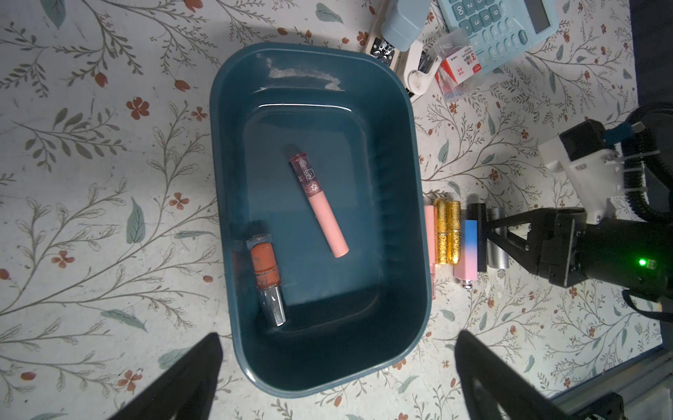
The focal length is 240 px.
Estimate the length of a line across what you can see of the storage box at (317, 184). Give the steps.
Real size ≈ 24.4 cm
Opposite edges: (303, 45), (339, 385)
Size in the image = √((339 - 303)² + (385 - 45)²) = 342 px
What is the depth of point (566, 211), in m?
0.23
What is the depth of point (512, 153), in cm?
34.6
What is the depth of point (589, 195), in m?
0.23
